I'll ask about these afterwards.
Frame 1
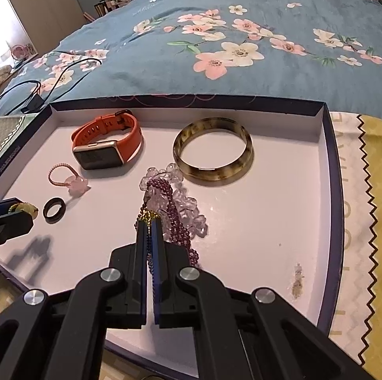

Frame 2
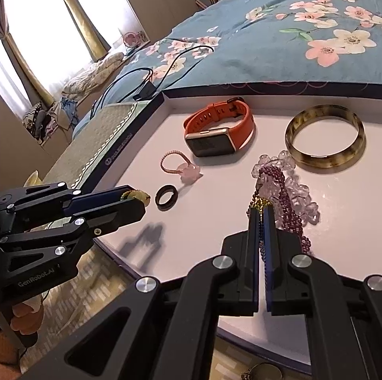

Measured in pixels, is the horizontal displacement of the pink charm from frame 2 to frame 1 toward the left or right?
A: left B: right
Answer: A
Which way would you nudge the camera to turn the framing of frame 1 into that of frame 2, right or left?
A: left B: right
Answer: A
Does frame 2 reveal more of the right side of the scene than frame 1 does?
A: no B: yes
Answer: A
